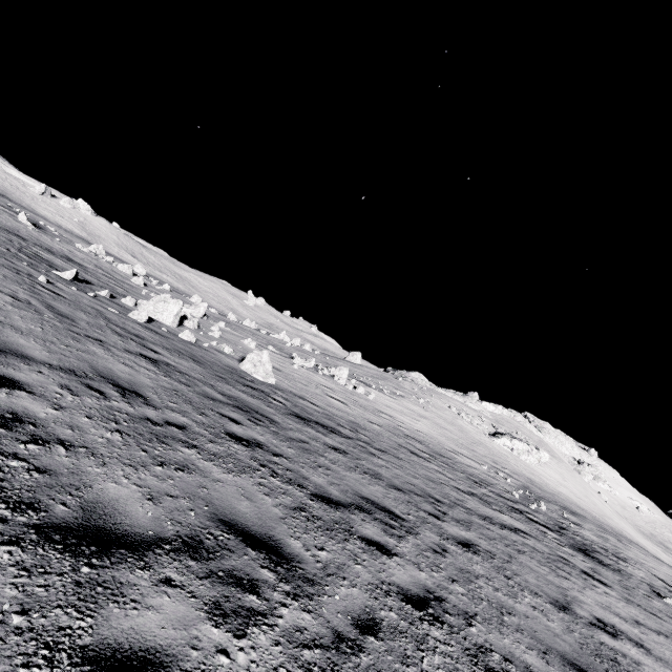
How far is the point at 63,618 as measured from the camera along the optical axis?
2.11 meters

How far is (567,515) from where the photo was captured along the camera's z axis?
2372 centimetres

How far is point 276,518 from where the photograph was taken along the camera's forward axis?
15.1 ft

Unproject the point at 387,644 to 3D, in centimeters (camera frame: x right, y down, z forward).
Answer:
(53, 313, 341)

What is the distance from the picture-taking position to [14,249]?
554 inches

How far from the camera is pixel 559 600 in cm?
760

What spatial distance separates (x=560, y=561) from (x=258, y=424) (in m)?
11.2

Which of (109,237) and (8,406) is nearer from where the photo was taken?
(8,406)

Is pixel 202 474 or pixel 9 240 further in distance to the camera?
pixel 9 240

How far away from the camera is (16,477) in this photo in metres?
2.96

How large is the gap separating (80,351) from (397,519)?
743cm

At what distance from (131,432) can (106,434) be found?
0.41 meters

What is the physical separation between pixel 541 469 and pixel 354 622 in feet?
193

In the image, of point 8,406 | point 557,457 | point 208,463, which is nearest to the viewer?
point 8,406

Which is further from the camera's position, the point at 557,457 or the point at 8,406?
the point at 557,457

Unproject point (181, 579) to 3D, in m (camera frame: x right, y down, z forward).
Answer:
(-1.31, 2.06, 2.85)

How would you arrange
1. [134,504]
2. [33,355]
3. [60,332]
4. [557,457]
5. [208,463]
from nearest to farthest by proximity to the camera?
[134,504] → [208,463] → [33,355] → [60,332] → [557,457]

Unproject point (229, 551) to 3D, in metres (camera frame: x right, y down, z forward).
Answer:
(-1.11, 2.24, 3.48)

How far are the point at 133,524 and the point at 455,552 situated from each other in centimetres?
650

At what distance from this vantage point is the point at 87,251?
30.5 metres

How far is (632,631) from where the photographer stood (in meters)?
8.20

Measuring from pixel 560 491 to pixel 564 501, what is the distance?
9744mm

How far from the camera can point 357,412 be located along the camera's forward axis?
67.5 feet
